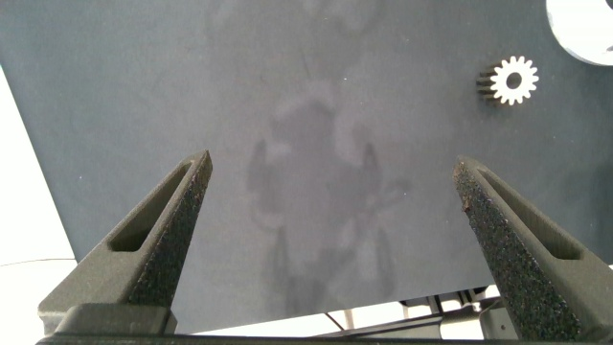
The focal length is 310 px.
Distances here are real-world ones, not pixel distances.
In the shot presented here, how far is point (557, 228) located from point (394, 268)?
0.28 m

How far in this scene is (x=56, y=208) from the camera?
0.33 m

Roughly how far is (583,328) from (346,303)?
0.32 meters

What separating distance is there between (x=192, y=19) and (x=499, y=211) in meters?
0.30

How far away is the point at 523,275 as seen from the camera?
0.08m

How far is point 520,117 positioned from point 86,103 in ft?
1.42

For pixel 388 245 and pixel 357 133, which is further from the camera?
pixel 388 245

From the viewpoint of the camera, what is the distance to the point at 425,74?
0.30 m

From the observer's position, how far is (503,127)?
31.2 centimetres

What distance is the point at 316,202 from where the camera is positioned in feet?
1.08

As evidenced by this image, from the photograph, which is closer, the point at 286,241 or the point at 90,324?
the point at 90,324

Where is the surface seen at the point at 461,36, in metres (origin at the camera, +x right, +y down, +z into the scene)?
(0.147, -0.128, 0.292)

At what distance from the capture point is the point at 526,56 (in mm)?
296

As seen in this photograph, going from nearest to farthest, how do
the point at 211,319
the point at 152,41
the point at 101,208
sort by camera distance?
the point at 152,41, the point at 101,208, the point at 211,319

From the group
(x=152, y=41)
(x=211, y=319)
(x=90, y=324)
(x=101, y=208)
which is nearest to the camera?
(x=90, y=324)

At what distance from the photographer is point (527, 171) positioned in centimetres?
32.2

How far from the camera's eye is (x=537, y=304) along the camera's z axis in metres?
0.07

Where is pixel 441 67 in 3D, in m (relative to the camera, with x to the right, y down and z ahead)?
(0.130, -0.101, 0.299)

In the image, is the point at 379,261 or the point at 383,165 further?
the point at 379,261

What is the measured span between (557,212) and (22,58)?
564mm

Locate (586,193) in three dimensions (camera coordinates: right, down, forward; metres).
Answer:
(0.297, 0.022, 0.327)

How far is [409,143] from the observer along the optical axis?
315mm

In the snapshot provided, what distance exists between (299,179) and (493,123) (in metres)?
0.20
